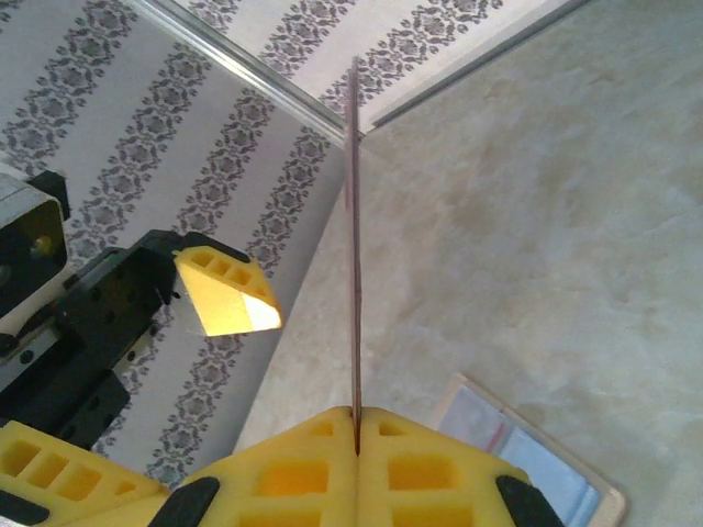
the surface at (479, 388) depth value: 353 mm
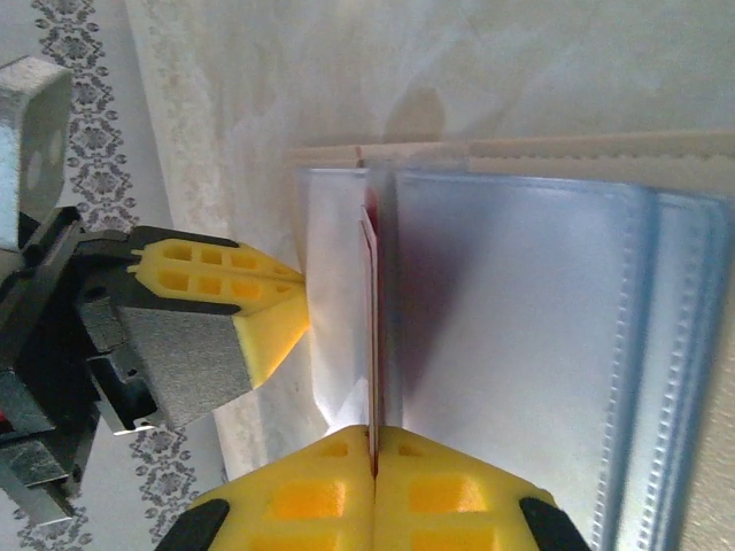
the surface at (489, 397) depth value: 100 mm
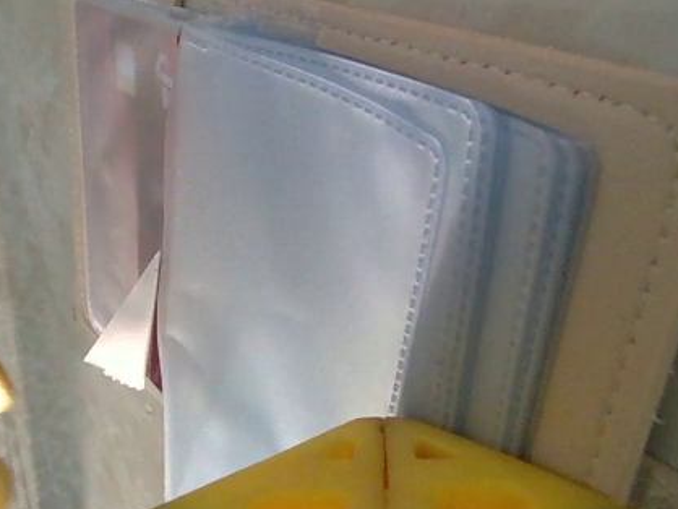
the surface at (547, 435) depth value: 77 mm
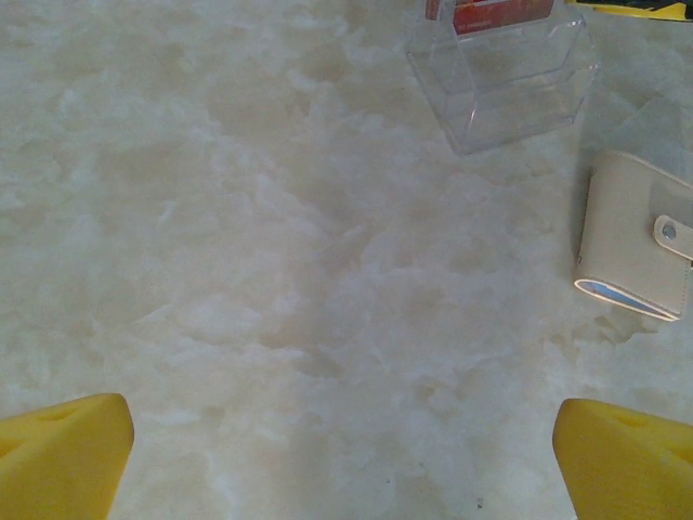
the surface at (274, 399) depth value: 240 mm
